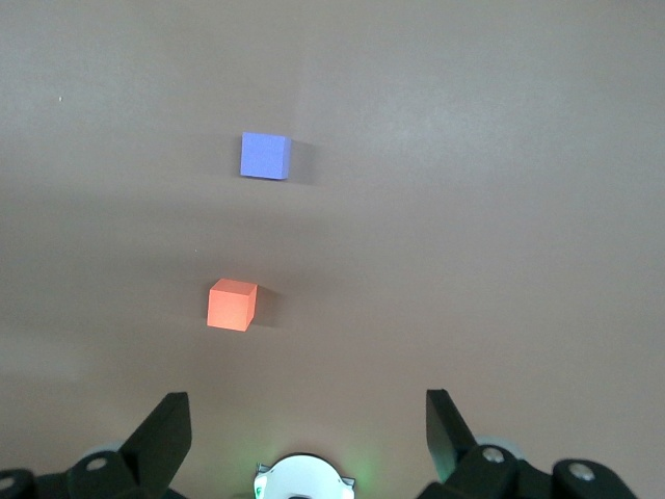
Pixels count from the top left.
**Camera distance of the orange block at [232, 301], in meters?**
0.622 m

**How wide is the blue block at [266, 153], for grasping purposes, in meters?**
0.067 m

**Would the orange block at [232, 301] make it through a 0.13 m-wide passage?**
Yes

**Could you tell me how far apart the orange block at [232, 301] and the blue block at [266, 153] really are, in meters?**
0.232 m

